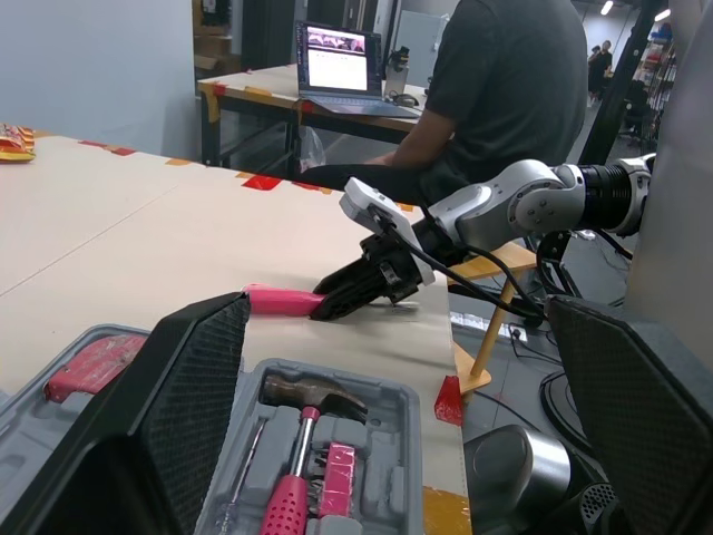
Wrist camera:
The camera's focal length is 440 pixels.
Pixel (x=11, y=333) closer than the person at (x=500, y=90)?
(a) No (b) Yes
(b)
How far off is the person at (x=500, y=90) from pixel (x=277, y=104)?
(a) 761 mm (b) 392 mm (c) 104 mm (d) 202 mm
(a)
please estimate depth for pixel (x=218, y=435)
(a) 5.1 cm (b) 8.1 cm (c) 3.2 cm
(b)
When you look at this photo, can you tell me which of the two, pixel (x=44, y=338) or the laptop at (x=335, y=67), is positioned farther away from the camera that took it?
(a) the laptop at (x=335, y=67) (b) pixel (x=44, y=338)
(a)
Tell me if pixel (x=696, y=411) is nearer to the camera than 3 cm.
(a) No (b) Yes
(a)
